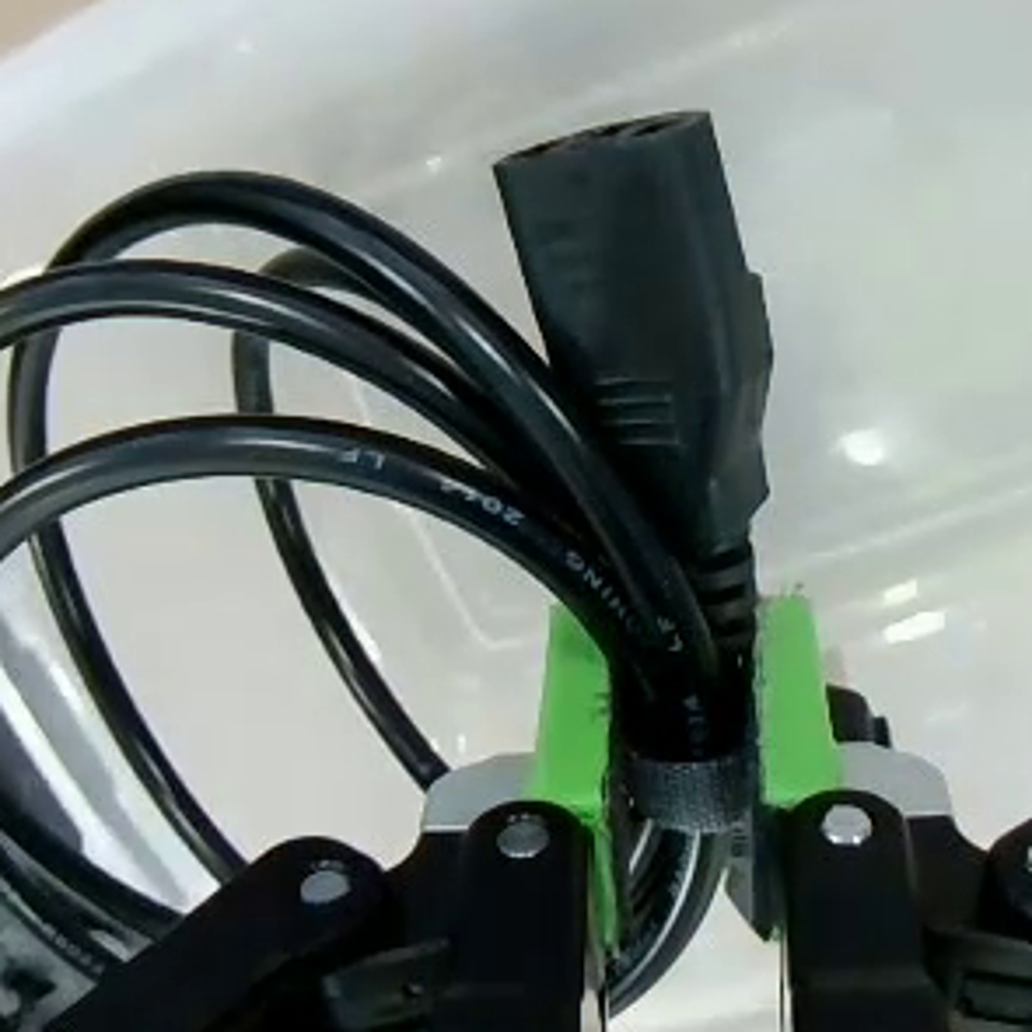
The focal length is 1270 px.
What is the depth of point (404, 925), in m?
0.10
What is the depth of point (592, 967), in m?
0.09
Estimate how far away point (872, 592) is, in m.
0.31
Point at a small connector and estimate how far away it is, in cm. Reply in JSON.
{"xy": [617, 211], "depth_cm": 12.8}
